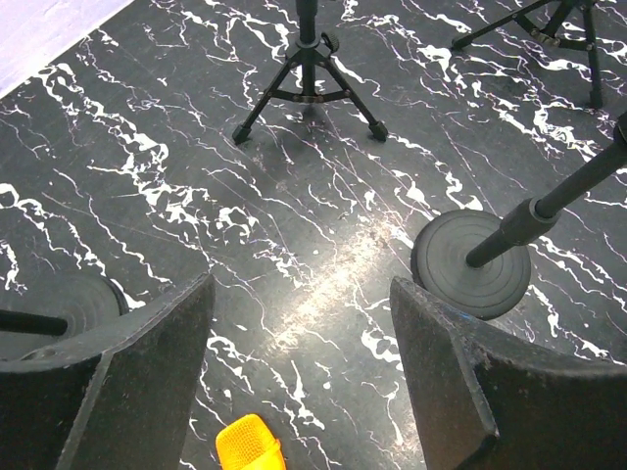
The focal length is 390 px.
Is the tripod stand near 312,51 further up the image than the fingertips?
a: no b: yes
b: yes
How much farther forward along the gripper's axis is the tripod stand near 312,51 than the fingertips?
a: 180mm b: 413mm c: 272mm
c: 272mm
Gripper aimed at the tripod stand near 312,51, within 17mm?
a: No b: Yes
a: No
